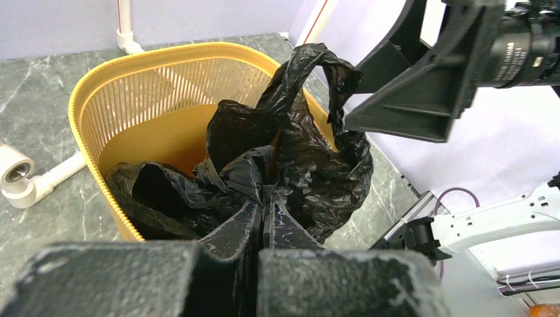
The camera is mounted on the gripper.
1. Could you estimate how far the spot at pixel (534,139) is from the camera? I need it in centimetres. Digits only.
61.0
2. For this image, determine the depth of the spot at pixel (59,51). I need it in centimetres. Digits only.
59.6
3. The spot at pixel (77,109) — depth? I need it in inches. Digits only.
9.5
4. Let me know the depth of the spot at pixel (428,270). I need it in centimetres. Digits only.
3.3
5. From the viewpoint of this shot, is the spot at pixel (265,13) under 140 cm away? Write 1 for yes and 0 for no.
1
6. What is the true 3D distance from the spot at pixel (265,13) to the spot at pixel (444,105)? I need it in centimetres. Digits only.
79.9
